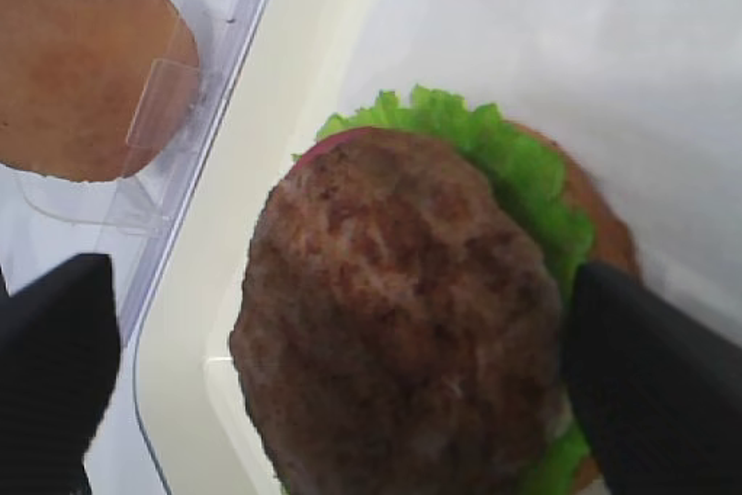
**Required end-effector translation to the lettuce at column 524, row 170?**
0.037 meters to the right, 0.009 meters up, 0.031 meters forward

